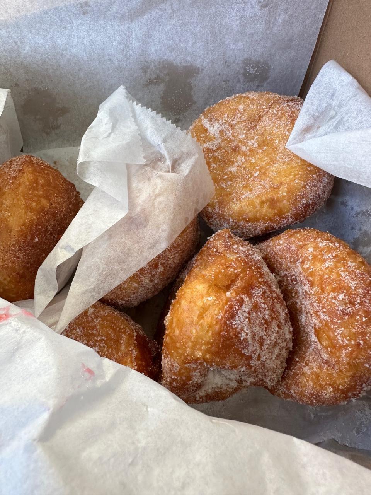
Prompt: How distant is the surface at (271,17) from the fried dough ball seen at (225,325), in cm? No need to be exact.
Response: 21 centimetres

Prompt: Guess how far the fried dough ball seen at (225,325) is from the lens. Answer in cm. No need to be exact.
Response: 34 centimetres

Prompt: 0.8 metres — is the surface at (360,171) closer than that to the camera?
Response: yes

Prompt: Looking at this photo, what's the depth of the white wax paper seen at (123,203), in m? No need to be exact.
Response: 0.37 metres

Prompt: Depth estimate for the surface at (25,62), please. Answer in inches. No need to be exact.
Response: 17 inches

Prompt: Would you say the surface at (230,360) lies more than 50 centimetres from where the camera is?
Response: no

